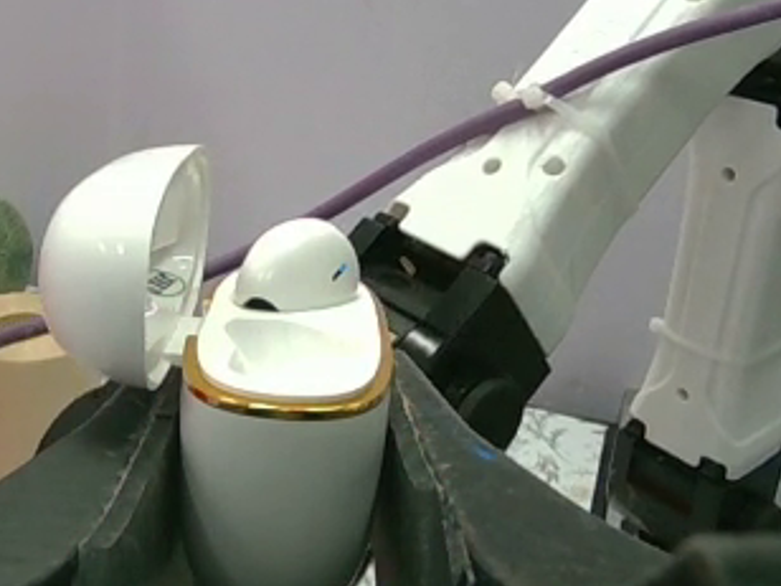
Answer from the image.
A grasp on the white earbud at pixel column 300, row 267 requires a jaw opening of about 1.5 centimeters.
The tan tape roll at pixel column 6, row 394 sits 64.7 centimeters from the camera.
